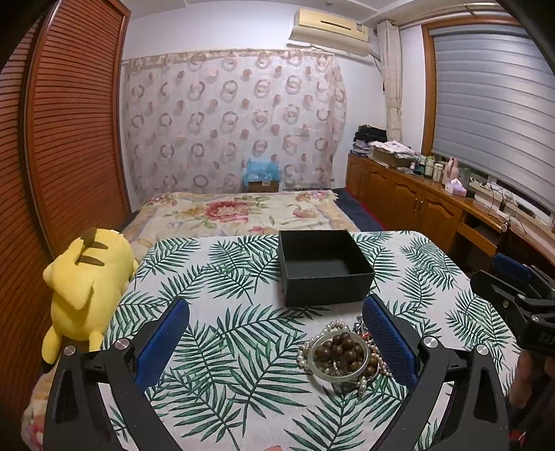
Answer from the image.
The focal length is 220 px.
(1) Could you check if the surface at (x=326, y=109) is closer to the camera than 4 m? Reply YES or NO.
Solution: YES
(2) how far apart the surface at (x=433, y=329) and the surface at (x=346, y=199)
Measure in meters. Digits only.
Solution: 1.33
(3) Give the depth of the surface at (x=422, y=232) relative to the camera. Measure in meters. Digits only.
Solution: 1.33
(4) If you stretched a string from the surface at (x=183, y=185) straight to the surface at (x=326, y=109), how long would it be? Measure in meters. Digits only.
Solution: 1.68
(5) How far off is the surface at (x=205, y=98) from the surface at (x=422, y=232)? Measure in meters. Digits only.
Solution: 2.20
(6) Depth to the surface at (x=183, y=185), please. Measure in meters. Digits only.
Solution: 2.06
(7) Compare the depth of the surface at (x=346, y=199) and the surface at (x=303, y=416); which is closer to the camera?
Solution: surface at (x=303, y=416)
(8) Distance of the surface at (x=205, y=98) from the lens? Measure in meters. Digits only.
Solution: 1.74
